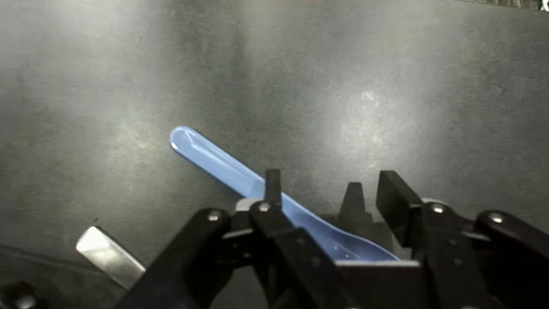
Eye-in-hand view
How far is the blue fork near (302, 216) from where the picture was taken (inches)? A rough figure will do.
8 in

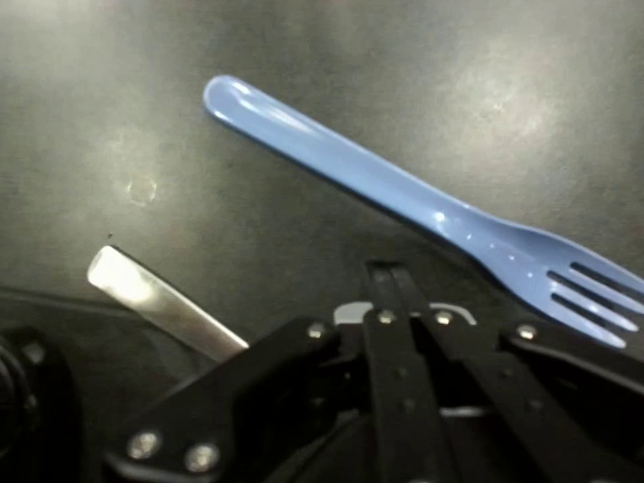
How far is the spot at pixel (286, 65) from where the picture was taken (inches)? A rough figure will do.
8 in

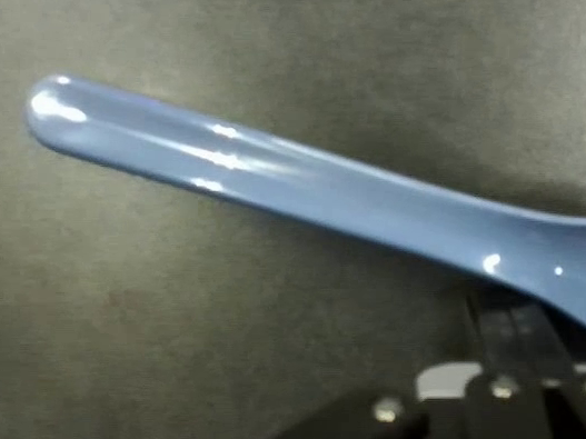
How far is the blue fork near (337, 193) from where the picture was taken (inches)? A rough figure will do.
7 in

